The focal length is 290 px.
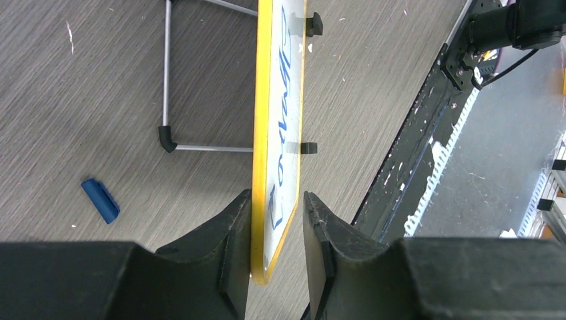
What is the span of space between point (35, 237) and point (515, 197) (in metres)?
0.830

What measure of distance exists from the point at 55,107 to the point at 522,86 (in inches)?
31.80

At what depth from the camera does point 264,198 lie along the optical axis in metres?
0.123

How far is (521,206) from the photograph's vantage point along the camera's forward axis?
655mm

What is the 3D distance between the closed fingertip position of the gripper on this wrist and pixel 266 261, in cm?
3.3

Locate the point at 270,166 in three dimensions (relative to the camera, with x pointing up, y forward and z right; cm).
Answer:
(-0.2, 13.2, -0.5)

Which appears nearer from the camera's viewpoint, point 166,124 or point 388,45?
point 166,124

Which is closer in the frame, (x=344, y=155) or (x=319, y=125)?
(x=319, y=125)

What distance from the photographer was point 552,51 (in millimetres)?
663

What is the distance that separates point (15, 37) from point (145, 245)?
0.200 meters

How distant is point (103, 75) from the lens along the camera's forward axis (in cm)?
25.1

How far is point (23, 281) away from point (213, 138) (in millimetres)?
277

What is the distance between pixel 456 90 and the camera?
497 millimetres

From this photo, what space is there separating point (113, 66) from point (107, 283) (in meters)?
0.276

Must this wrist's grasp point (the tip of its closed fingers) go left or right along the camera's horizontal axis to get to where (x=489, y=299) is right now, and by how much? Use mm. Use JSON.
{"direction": "right", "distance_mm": 25}

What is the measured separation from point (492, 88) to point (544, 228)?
44.3 centimetres

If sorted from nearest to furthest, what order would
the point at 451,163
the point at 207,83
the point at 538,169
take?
the point at 207,83 < the point at 451,163 < the point at 538,169

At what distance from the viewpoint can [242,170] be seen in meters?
0.321

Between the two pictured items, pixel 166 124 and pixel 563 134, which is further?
pixel 563 134

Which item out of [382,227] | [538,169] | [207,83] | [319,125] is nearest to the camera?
[207,83]

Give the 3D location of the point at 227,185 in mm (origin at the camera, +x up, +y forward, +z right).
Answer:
(-25, 314, -60)

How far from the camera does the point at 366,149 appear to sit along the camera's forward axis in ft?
1.346

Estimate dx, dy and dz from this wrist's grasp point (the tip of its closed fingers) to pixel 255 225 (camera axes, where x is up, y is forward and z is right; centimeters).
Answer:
(-0.9, -2.5, -0.9)

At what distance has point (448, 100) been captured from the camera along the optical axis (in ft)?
1.604

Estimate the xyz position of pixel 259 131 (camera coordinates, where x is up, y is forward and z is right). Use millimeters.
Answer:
(13, 122, -10)

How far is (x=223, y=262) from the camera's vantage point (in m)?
0.066

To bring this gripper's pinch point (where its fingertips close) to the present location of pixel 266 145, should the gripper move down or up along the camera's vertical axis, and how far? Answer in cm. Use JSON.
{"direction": "up", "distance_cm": 2.5}
